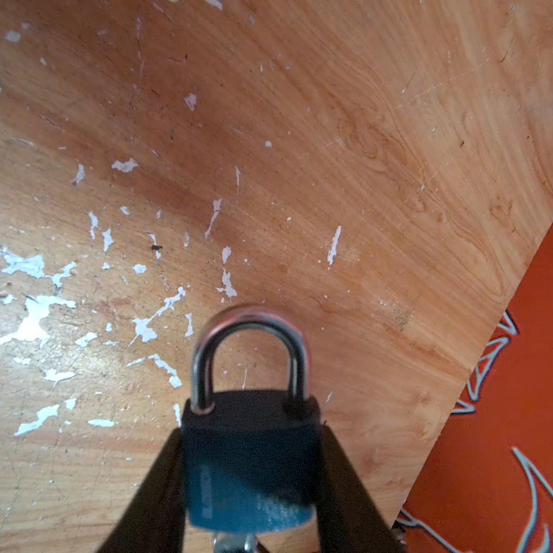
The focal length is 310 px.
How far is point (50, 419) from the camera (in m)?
0.167
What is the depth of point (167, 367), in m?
0.195
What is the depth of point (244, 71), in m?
0.166
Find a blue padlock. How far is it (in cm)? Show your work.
Location: (248, 478)
Opposite edges: (180, 431), (321, 426)
Size in pixels = sqrt((321 - 180)^2 + (431 - 426)^2) = 141 px
Real size ≈ 3.6 cm
Depth = focal length * real size / size in pixels = 310 * 3.6 / 141 = 7.9 cm
